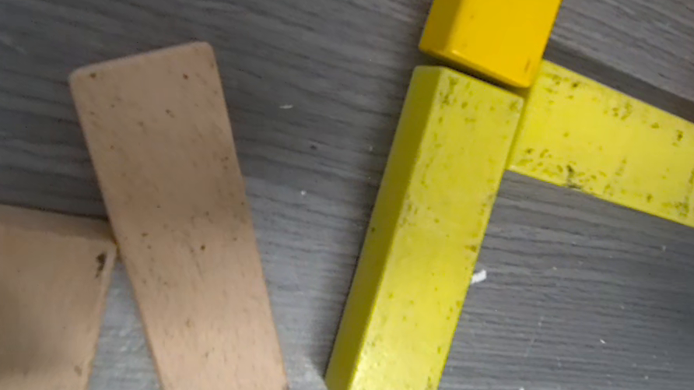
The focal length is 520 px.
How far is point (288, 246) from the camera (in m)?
0.139
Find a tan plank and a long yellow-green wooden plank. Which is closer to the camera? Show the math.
Tan plank: pixel (149, 100), depth ≈ 10.6 cm
Long yellow-green wooden plank: pixel (456, 129), depth ≈ 13.3 cm
Comparison: 10.6 < 13.3
Closer to the camera: tan plank
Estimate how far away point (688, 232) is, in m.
0.193
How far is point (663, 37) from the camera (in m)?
0.172
